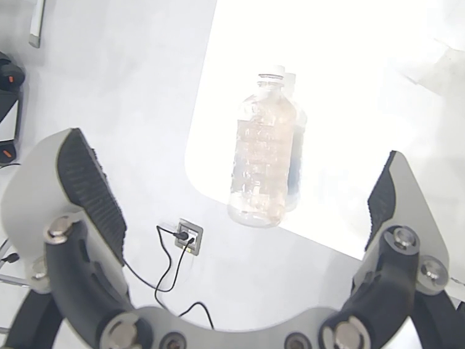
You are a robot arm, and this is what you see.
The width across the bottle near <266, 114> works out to 6.3 centimetres.
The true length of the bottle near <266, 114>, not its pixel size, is 18.4 centimetres.
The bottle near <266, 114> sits 34.2 centimetres from the camera.
